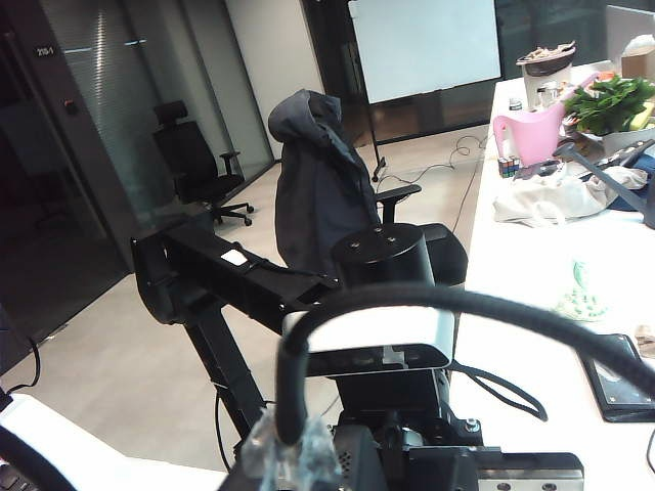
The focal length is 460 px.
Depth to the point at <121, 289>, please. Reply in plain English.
From where the picture was taken, the point at <121, 289> is about 146.0 in away.
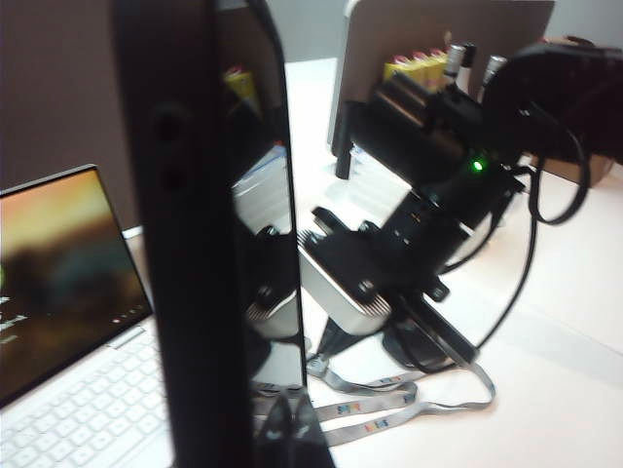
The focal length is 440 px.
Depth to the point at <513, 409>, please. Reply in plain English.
From where the picture was taken, the point at <513, 409> is about 20.6 in away.
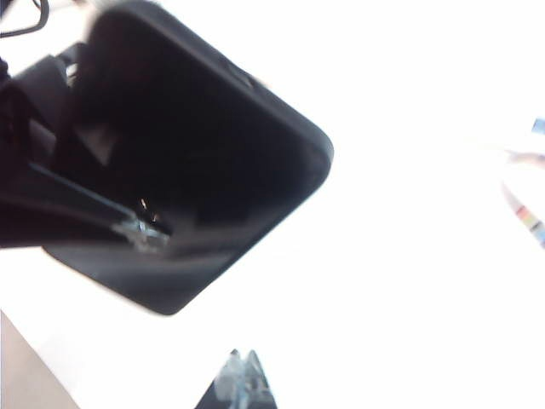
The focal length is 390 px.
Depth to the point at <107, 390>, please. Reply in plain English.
From where the picture was taken, the point at <107, 390> is about 11.2 in away.
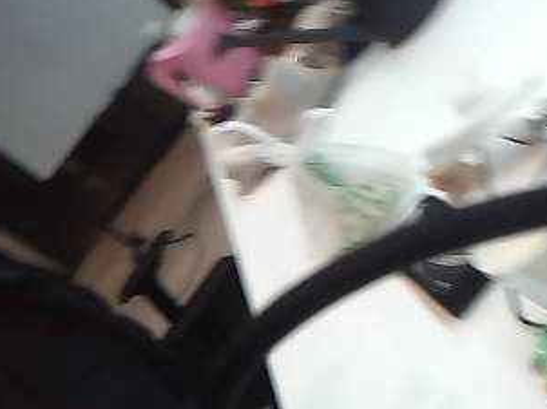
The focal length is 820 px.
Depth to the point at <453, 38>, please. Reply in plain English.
From where the picture was taken, the point at <453, 38> is about 44.4 in away.
